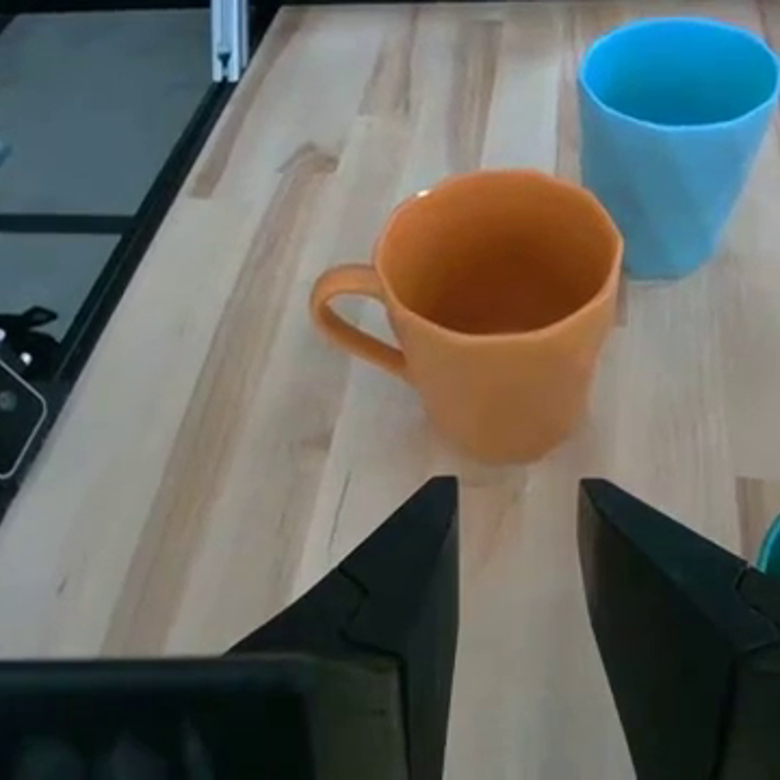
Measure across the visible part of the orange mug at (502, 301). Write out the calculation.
Real size ≈ 9.5 cm
Opposite edges: (396, 211), (591, 376)
Apparent size = sqrt((591 - 396)^2 + (376 - 211)^2) = 255 px
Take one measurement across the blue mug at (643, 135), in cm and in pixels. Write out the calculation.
Real size ≈ 7.7 cm
Opposite edges: (582, 114), (747, 173)
Apparent size = sqrt((747 - 582)^2 + (173 - 114)^2) = 175 px
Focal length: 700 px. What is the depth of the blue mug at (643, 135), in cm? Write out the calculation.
Distance from the camera = focal length * real size / apparent size = 700 * 7.7 / 175 = 30.8 cm
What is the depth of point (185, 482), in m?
0.313
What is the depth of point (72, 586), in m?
0.288
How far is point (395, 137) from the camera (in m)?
0.448
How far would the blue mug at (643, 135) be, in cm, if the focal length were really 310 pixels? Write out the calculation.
Distance from the camera = focal length * real size / apparent size = 310 * 7.7 / 175 = 13.6 cm
